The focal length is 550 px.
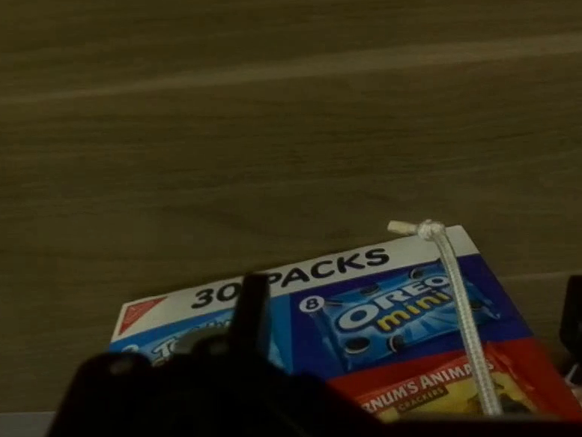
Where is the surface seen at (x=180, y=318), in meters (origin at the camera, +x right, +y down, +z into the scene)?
(-0.069, 0.063, 0.348)

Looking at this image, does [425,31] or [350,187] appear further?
[350,187]

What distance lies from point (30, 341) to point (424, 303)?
28.9cm

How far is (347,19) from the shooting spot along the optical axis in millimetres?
298

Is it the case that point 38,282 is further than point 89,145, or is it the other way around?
point 38,282

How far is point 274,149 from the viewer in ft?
1.101

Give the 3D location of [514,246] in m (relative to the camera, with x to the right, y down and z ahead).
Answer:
(0.153, 0.019, 0.368)

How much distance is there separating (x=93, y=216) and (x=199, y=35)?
0.137m

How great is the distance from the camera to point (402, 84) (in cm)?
31.5

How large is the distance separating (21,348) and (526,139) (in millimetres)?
380

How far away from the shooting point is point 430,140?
332 millimetres

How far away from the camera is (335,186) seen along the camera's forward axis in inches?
13.66

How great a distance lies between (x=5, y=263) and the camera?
0.376m

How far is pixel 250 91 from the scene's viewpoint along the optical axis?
318 mm

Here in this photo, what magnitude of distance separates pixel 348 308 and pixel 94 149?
0.179 m

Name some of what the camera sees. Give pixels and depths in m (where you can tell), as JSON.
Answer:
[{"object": "box", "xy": [308, 342], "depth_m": 0.292}, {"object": "hanging rope", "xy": [467, 316]}]

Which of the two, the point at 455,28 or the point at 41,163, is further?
the point at 41,163

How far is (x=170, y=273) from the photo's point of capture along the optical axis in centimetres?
38.0
